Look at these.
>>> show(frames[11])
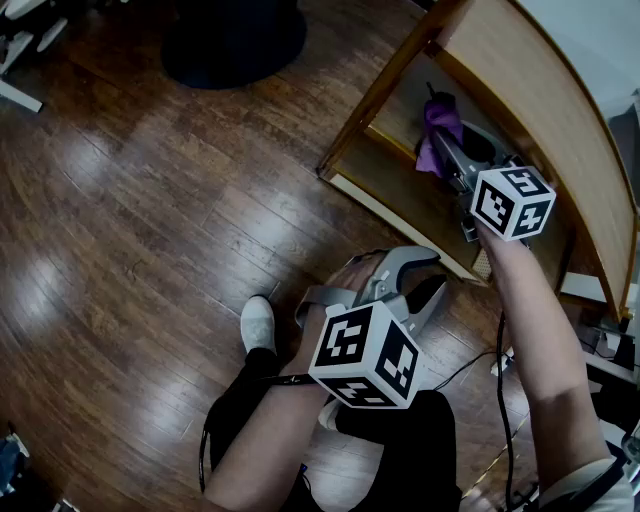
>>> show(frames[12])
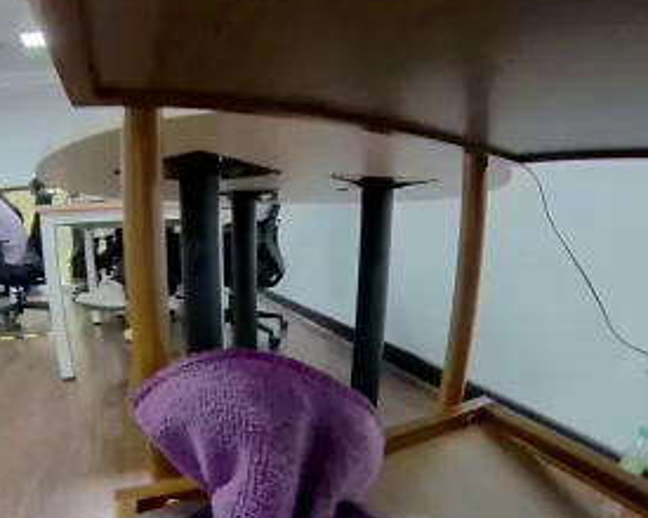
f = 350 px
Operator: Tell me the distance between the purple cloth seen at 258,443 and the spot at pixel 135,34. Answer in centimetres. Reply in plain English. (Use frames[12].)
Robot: Around 12.9 cm, point to point.
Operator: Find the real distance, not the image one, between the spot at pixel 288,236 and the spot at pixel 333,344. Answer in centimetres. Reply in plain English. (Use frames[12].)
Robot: Around 100.2 cm.
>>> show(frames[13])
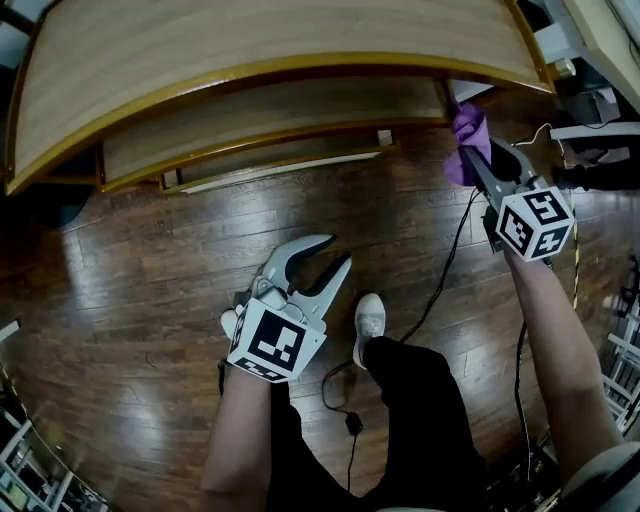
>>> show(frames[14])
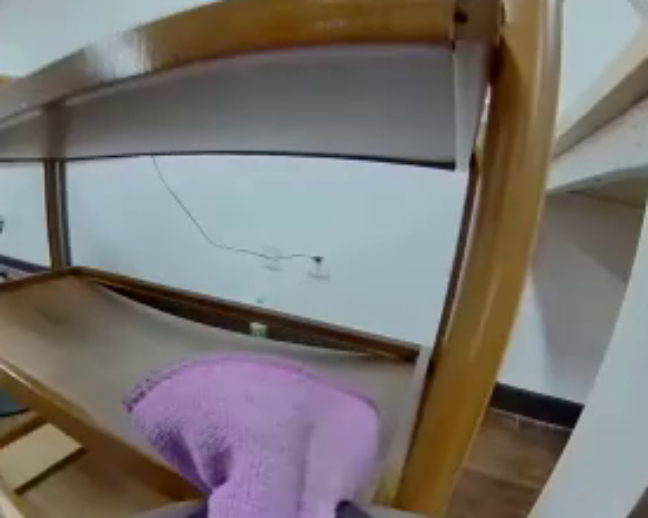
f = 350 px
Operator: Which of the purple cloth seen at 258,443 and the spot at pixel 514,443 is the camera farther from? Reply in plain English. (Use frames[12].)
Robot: the spot at pixel 514,443
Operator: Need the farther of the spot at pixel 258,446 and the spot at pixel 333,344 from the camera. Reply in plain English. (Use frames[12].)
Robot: The spot at pixel 333,344 is further.
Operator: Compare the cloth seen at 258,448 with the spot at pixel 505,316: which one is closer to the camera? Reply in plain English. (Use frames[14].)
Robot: The cloth seen at 258,448.
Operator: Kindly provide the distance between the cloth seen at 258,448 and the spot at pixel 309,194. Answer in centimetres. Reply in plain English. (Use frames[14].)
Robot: It's about 116.8 cm.
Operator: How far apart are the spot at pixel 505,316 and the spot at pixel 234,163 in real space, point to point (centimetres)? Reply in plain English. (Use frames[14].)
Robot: They're about 131.0 cm apart.
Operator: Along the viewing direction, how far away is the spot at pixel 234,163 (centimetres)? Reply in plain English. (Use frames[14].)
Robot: About 131.1 cm from the camera.
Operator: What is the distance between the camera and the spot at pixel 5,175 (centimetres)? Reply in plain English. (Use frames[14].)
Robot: Looks like 199.8 cm.
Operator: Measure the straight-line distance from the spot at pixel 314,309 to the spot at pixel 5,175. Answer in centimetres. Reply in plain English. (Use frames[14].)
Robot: Around 245.4 cm.
